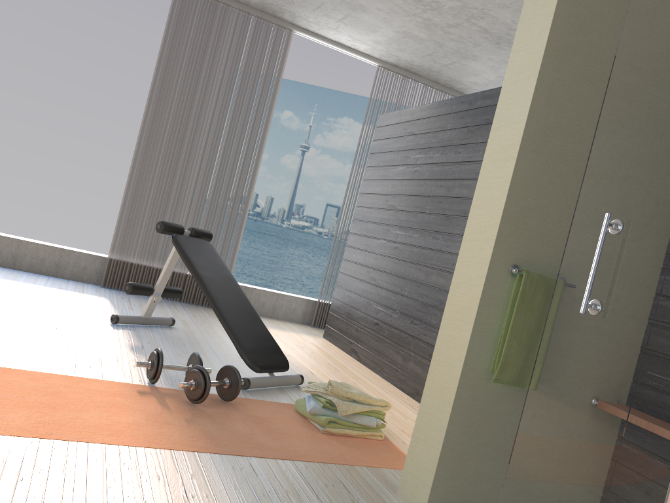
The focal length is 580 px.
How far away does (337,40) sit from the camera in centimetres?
556

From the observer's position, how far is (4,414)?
6.79 feet

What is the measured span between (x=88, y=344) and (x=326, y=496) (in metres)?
1.81

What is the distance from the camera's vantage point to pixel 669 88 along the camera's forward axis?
1.63 meters

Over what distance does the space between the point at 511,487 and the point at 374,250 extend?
10.4 feet

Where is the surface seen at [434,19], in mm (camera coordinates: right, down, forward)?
(780, -1808, 4536)

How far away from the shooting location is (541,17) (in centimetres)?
216

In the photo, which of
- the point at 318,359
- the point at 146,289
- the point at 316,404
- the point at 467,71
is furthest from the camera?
the point at 467,71

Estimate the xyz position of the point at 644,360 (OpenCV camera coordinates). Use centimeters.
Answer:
(80, 28, 151)

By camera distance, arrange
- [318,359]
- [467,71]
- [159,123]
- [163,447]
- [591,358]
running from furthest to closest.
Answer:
[467,71] → [159,123] → [318,359] → [163,447] → [591,358]

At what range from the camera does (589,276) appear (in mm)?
1664

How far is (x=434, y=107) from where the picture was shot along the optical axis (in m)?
4.52

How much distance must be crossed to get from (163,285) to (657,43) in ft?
10.6

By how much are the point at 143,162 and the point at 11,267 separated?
4.60 ft

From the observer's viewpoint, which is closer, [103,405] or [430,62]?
[103,405]

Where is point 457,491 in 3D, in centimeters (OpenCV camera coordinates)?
(46, 90, 218)

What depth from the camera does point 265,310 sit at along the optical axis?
5.76 m

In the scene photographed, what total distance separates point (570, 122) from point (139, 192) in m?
3.92

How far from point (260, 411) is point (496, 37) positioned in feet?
11.3

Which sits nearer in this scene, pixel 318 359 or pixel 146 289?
pixel 146 289

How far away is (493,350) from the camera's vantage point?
217cm

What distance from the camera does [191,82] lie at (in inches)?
205

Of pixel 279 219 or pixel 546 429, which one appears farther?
pixel 279 219
